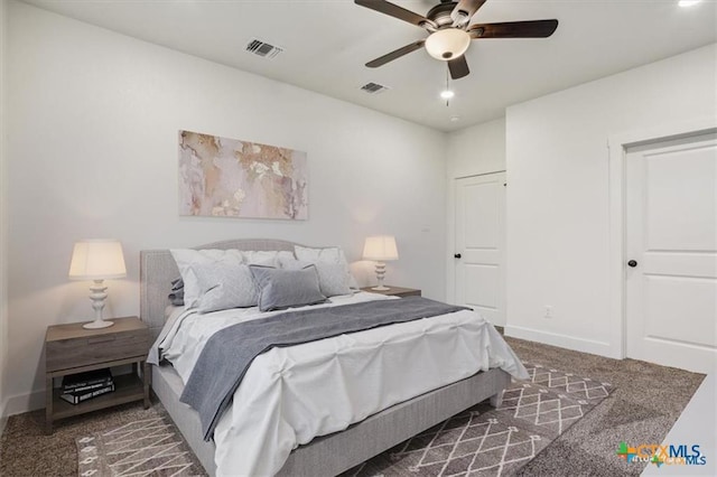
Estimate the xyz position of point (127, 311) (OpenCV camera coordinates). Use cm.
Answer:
(-184, 58, 295)

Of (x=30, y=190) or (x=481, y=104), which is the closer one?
(x=30, y=190)

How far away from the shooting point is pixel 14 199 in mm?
2523

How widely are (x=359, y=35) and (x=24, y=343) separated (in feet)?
10.9

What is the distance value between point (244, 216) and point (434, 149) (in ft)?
10.2

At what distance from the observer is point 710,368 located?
125 inches

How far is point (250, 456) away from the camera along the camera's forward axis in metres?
1.42

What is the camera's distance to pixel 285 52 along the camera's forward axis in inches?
127

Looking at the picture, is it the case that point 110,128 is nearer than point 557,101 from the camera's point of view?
Yes

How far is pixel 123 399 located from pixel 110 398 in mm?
82

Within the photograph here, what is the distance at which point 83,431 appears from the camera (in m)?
2.29

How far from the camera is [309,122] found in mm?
4082

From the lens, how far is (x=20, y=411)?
2.52 meters

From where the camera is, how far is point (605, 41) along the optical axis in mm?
3053

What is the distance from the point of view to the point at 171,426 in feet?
7.72

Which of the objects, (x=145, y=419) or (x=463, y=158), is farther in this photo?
(x=463, y=158)

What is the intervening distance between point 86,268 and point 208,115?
5.46 ft

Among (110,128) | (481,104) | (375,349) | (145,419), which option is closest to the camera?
(375,349)

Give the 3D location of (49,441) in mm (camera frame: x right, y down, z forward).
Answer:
(-1812, 1193, 2172)

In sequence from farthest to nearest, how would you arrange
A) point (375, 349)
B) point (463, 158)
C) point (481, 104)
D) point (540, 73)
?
point (463, 158) → point (481, 104) → point (540, 73) → point (375, 349)

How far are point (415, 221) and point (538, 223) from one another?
1.58 metres

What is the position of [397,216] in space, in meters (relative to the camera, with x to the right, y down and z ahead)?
(0.52, -0.29, 4.96)

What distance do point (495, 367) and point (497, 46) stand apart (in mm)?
2582
